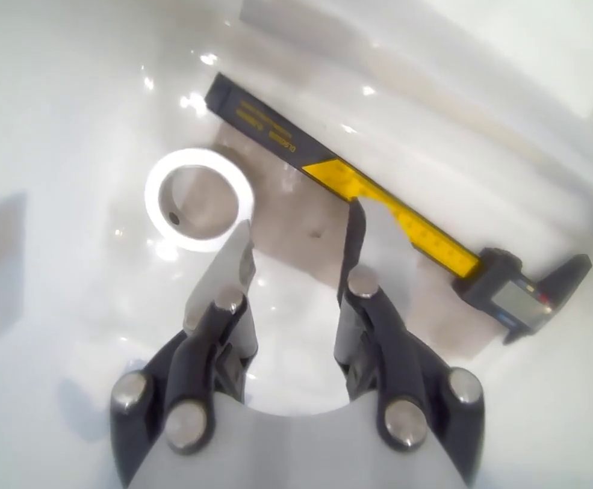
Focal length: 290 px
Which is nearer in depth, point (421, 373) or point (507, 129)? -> point (421, 373)
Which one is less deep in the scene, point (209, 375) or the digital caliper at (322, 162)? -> point (209, 375)
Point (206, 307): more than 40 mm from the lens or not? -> Yes
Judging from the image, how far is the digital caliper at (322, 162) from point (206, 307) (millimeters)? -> 80
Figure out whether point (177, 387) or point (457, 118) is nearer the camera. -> point (177, 387)
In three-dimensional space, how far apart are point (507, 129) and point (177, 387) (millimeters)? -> 173
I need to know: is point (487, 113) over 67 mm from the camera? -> Yes
